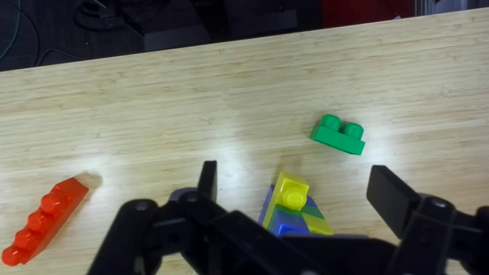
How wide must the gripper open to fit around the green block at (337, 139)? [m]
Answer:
0.070m
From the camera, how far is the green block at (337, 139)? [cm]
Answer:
37.5cm
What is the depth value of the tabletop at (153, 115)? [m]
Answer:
0.408m
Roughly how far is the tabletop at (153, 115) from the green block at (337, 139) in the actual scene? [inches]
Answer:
10.3in
